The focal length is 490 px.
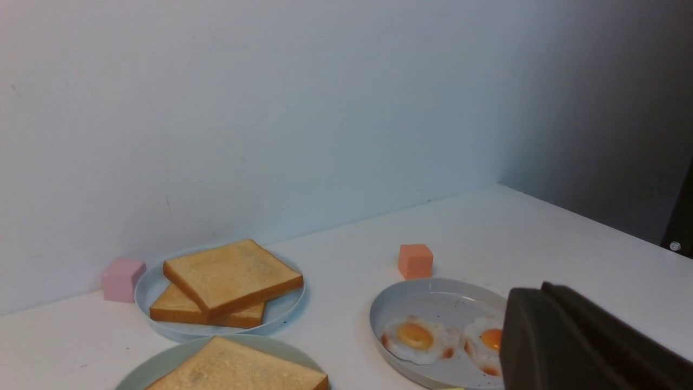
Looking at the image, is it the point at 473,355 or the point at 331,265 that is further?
the point at 331,265

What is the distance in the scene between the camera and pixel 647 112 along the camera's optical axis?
128.6cm

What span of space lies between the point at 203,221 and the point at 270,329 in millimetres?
183

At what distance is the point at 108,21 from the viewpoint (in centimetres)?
47.9

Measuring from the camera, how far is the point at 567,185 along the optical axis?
1.165 m

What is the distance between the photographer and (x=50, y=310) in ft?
1.714

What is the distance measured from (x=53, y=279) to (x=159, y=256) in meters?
0.113

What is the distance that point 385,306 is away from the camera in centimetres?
57.1

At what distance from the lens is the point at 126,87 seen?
51.1 centimetres

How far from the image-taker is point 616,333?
0.098m

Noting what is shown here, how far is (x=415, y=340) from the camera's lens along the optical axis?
0.511 m

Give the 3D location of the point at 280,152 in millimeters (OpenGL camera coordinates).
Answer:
(-92, 65, -654)

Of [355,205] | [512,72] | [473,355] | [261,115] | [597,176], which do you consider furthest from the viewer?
[597,176]

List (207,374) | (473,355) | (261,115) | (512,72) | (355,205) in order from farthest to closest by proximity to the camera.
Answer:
(512,72), (355,205), (261,115), (473,355), (207,374)

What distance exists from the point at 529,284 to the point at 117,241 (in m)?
0.523

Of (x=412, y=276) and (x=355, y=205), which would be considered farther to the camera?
(x=355, y=205)

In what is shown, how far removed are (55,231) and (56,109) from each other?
130mm

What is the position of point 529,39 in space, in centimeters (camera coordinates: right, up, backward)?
(32.3, 29.0, -88.3)

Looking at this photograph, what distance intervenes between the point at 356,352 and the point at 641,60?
1075 mm

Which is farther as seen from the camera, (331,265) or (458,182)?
(458,182)

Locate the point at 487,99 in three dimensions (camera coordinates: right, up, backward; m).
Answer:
(0.247, 0.181, -0.878)

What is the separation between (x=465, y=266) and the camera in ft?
2.292

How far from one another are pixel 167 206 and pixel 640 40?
1.108m
